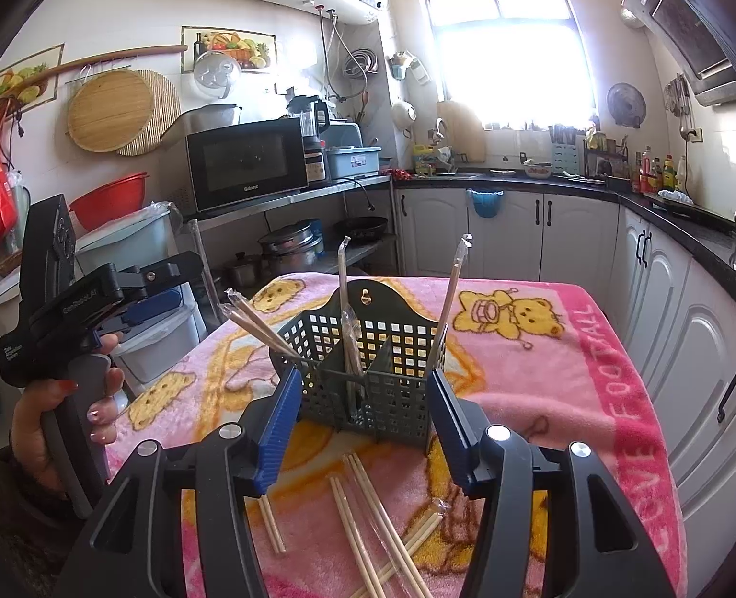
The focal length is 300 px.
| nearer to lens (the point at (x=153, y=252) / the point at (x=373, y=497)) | point at (x=373, y=497) |
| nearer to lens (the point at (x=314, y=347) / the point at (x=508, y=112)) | point at (x=314, y=347) |
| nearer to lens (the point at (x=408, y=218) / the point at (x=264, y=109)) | point at (x=264, y=109) |
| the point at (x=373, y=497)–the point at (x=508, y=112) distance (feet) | 7.2 |
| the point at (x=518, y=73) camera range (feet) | 4.5 |
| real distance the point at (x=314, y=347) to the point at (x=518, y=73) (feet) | 7.2 |
